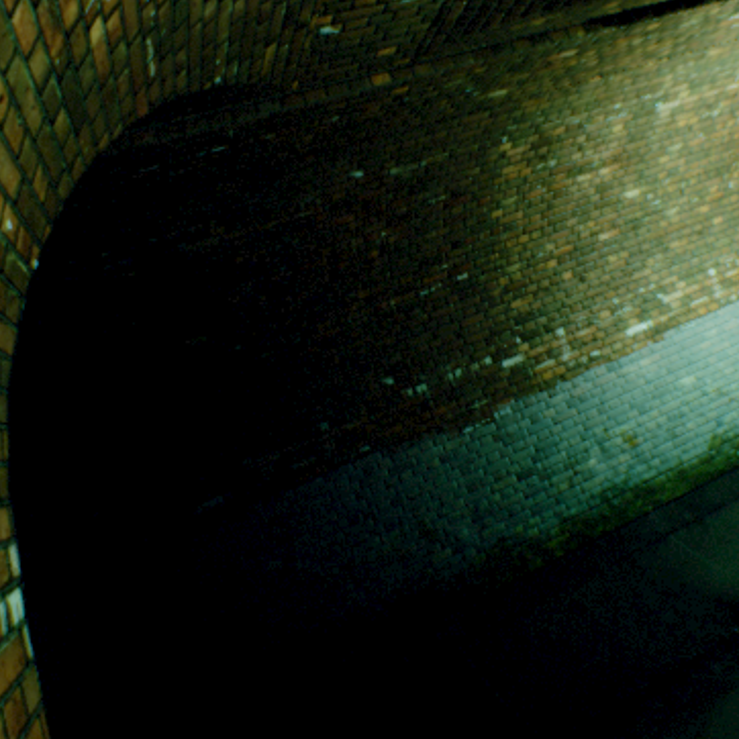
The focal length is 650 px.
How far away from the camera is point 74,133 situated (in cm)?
193

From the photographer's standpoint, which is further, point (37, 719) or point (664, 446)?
point (664, 446)

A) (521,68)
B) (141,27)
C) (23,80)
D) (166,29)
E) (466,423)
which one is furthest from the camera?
(466,423)

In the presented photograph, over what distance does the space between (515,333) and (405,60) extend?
3607 mm

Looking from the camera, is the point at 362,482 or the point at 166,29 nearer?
the point at 166,29

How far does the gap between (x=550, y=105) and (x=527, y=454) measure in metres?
3.45

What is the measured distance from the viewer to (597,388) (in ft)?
24.0

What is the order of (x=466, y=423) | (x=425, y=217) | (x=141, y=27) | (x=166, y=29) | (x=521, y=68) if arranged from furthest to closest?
(x=466, y=423), (x=425, y=217), (x=521, y=68), (x=166, y=29), (x=141, y=27)

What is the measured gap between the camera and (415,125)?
500cm

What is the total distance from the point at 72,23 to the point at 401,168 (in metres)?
4.26

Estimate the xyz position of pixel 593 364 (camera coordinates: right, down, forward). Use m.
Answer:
(2.41, -0.10, 7.33)

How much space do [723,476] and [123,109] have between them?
24.0 ft

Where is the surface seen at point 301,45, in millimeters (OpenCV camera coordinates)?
(-382, -1794, 3433)

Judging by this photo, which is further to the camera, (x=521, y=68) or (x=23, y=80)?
(x=521, y=68)

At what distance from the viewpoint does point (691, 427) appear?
7.58m

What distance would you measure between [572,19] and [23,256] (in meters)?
4.20

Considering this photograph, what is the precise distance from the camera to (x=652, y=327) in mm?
7594

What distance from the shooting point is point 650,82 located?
6299mm

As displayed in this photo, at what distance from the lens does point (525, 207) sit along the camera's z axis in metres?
6.72

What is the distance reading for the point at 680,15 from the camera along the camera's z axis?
4.92m

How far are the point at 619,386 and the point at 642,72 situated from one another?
128 inches

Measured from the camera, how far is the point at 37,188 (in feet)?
5.74

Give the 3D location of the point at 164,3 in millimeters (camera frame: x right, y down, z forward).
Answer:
(-713, -1275, 2113)
